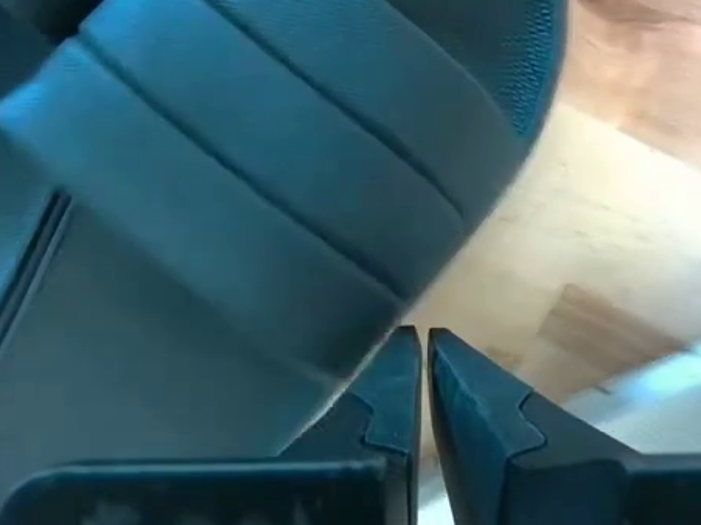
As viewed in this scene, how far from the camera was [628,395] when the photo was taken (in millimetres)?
143

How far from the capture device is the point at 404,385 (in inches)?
2.98

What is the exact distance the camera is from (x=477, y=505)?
7.2 centimetres

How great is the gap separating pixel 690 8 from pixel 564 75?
0.125ft

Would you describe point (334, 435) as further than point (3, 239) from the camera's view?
No

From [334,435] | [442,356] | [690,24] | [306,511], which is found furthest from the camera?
[690,24]

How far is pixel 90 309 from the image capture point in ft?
0.434

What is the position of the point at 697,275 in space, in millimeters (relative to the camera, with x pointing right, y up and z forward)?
(100, -4, 138)

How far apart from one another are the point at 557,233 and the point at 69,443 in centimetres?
14.5

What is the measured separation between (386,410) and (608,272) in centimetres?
10.4

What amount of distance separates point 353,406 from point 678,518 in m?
0.042

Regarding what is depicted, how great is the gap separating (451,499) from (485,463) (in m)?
0.023

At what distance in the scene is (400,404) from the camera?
0.228 ft

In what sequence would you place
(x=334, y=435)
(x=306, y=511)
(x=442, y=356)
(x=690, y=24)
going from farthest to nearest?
1. (x=690, y=24)
2. (x=442, y=356)
3. (x=334, y=435)
4. (x=306, y=511)

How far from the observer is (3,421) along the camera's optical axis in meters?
0.138

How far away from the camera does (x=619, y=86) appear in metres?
0.138

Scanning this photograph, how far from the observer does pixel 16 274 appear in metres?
0.137

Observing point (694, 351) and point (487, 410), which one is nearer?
point (487, 410)

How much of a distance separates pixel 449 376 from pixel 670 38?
0.396 ft

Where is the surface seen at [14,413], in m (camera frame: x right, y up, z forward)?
(-0.088, -0.040, 0.138)

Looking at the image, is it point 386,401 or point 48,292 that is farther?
point 48,292

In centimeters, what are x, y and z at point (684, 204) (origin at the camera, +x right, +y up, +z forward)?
(9.6, 1.7, 13.7)

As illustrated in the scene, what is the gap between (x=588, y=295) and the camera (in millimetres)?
143
